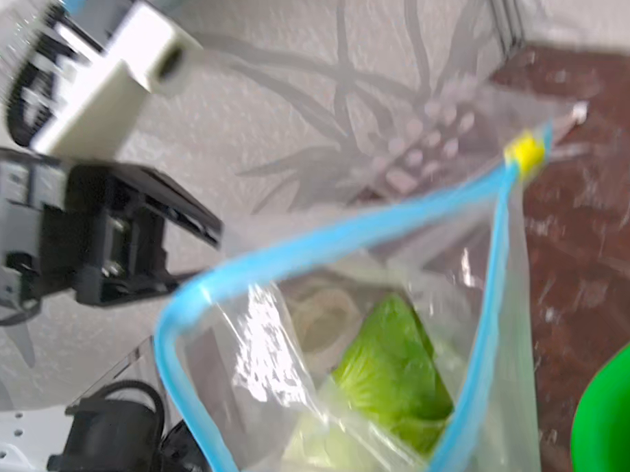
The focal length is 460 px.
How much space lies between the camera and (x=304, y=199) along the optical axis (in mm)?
784

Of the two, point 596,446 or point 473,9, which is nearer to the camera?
point 596,446

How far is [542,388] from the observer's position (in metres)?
0.37

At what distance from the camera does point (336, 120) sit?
0.76 meters

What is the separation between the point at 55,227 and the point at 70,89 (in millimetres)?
64

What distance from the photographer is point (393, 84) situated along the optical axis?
2.539 feet

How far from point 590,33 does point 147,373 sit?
0.81 meters

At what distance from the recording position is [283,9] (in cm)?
67.4

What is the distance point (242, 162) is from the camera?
28.62 inches

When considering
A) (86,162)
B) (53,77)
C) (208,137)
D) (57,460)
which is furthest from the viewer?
(208,137)

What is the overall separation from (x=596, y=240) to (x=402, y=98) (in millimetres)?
438

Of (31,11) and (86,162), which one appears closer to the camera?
(86,162)

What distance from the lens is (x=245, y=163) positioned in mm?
729

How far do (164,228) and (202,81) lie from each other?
456 millimetres

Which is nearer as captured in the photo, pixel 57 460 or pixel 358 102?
pixel 57 460

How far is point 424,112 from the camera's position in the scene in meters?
0.70

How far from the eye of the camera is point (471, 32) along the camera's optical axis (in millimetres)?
793

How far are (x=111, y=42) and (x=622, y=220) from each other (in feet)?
1.48

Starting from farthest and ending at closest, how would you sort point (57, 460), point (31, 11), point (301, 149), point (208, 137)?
point (301, 149), point (208, 137), point (31, 11), point (57, 460)

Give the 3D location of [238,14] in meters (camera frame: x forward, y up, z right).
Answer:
(0.656, 0.276, -0.099)

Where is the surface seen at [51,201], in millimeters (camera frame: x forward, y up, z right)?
(213, 13, -111)

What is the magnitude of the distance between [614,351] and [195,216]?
1.119ft

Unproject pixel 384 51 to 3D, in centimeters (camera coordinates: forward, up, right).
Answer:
(74.8, 27.3, 11.4)
